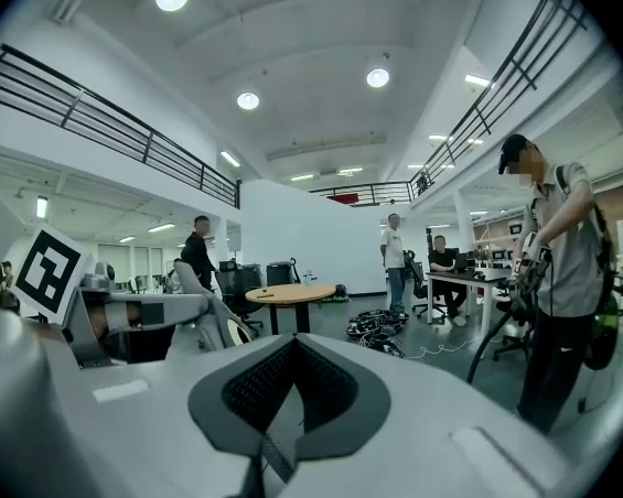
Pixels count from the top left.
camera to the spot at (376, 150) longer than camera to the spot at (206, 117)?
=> Yes.
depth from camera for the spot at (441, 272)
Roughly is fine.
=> About 1.9 metres from the camera.
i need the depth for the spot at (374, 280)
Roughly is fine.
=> Somewhere near 4.1 metres.
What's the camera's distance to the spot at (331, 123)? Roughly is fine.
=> Looks like 5.1 metres.
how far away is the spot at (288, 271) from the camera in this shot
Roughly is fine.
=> Its depth is about 3.7 metres.
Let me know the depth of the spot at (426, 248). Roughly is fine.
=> The camera is 6.0 metres from the spot at (426, 248).
